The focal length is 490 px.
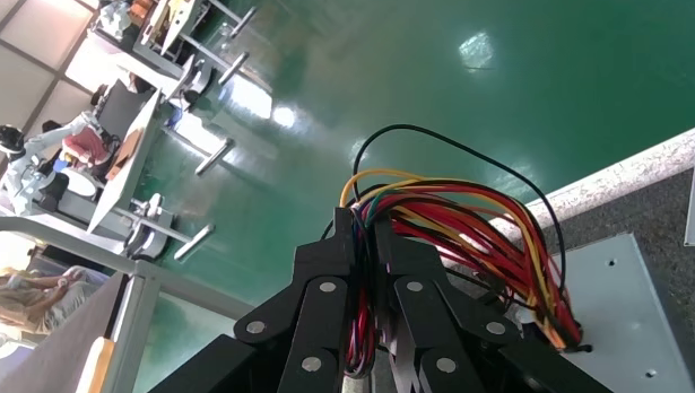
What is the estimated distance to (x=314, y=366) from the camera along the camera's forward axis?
0.302 feet

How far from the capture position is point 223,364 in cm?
9.4

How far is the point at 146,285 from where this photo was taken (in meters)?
0.853

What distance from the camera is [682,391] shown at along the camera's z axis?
0.315 m

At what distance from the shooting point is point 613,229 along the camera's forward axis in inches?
16.04

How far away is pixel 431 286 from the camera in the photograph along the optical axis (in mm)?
124

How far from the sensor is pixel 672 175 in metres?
0.383

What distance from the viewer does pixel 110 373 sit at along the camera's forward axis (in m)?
0.744

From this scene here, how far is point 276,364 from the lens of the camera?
0.106 m

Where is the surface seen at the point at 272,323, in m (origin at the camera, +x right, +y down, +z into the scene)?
(-0.017, 0.028, 0.108)
